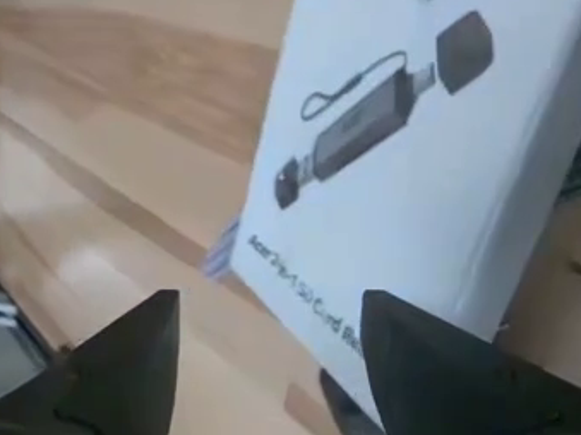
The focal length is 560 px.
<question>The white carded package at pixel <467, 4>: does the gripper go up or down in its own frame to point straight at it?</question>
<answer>up</answer>
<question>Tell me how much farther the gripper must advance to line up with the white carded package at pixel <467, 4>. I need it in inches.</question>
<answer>around 0.8 inches</answer>
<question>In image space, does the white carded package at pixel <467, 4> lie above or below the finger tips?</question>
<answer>above</answer>
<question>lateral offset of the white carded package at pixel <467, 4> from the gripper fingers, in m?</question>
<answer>0.037 meters to the right</answer>
